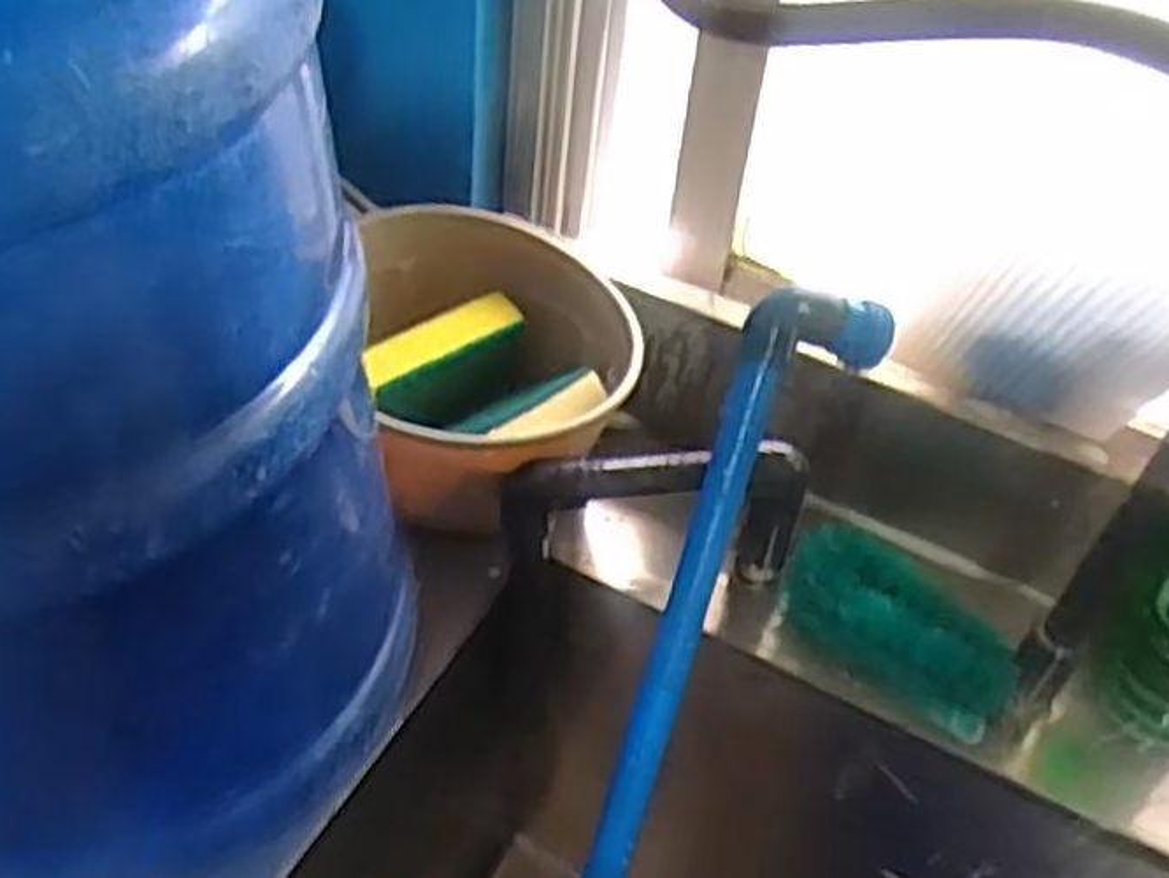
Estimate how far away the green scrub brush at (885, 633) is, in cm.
59.5
